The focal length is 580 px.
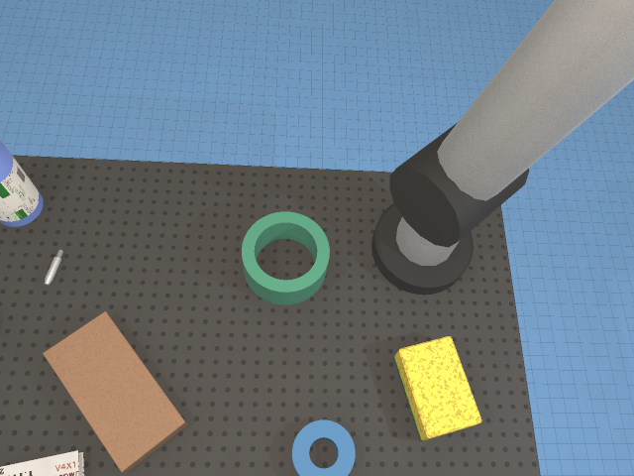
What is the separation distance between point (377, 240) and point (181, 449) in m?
0.33

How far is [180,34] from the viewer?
1.74 meters

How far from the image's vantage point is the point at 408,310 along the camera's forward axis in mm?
731

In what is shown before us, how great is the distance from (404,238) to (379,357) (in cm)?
14.8

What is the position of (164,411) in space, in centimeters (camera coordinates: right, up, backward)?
(-16.6, -18.9, -64.1)

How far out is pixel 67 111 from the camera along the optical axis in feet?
5.23

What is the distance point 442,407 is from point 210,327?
0.941 ft

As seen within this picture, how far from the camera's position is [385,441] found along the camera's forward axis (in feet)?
2.17

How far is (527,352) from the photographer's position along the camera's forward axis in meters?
1.39

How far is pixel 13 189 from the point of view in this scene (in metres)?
0.69

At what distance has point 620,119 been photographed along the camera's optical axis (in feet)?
5.65

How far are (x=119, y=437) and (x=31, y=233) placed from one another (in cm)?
28.8

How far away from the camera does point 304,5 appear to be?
5.984ft

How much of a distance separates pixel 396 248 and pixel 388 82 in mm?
1102

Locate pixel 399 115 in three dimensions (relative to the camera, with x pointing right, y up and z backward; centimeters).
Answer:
(24.0, 35.3, -166.9)

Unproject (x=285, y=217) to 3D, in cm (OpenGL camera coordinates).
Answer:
(-3.8, 2.5, -72.1)

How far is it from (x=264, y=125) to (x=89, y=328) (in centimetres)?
104.2

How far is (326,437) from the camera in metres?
0.64
